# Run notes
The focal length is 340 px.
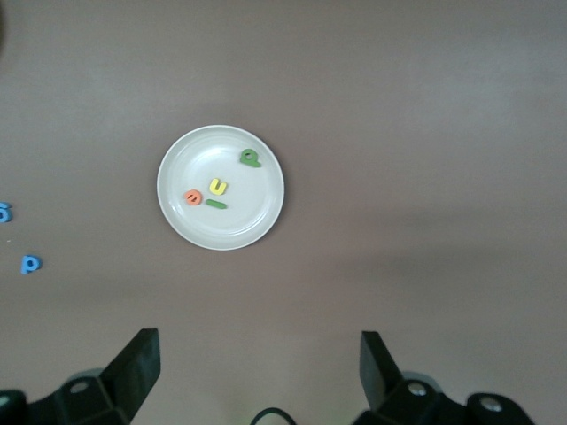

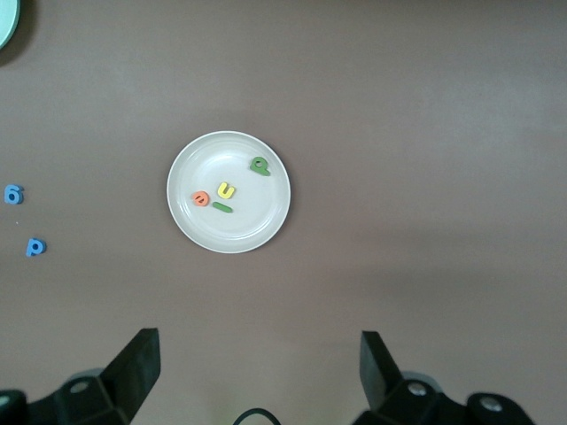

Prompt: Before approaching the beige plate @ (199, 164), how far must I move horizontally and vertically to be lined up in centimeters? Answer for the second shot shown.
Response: left by 12.6, then up by 9.4

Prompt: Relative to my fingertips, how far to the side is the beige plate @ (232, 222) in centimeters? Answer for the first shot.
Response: left by 7.4

